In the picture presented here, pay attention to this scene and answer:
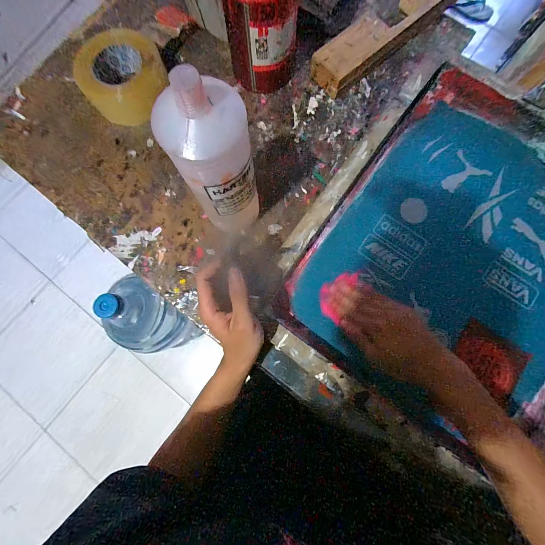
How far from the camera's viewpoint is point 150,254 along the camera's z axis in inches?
16.15

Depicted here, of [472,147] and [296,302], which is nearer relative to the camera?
[296,302]

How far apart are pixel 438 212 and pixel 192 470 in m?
0.513

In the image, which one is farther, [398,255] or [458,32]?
[458,32]

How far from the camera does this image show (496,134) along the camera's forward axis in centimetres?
42.9

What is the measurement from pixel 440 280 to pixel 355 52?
389mm

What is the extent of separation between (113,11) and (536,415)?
0.972 meters

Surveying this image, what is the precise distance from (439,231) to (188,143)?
39.1 cm

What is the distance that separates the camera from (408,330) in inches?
14.93

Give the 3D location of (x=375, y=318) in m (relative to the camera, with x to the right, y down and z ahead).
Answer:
(0.154, 0.070, 0.384)

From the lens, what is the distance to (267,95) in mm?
452

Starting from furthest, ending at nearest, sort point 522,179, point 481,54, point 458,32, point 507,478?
point 481,54, point 458,32, point 522,179, point 507,478

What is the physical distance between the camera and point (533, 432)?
1.093 feet

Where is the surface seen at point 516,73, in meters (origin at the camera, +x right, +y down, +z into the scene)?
(0.542, -0.442, 0.570)

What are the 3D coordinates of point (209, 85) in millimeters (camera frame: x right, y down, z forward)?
(-51, -150, 205)

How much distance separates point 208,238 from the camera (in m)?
0.416

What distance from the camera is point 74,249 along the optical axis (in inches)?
41.17

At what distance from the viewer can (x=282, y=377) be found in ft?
1.248

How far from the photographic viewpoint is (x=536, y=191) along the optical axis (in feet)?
1.370

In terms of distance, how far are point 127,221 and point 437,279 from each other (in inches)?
19.92

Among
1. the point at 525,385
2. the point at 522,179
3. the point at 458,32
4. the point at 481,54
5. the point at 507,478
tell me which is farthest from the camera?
the point at 481,54

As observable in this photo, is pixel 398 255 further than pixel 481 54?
No

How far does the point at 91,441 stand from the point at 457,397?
1.251 m
